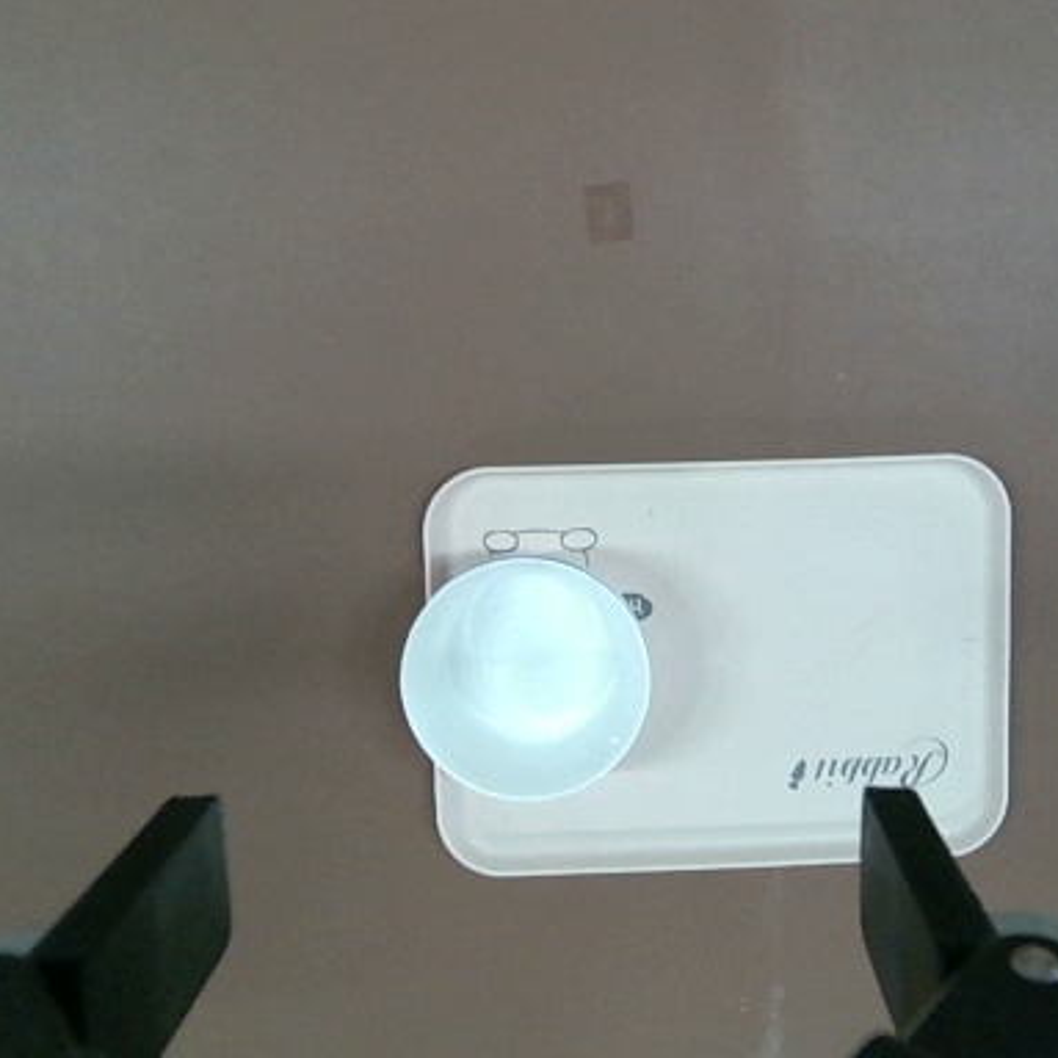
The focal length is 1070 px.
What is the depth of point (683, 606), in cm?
56.7
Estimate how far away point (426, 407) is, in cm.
55.6
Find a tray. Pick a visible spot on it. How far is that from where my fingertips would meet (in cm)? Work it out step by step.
Where the fingertips would meet: at (549, 811), depth ≈ 16.4 cm
Tray: at (830, 642), depth ≈ 57.0 cm
Forward = object depth - fingertip depth = 57.0 - 16.4 = 40.6 cm
Right of the fingertips ≈ 12.4 cm
Down from the fingertips ≈ 6.3 cm
Straight-line distance = √(forward² + right² + down²) = √(40.6² + 12.4² + 6.3²) = 42.9 cm
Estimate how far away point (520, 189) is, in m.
0.548
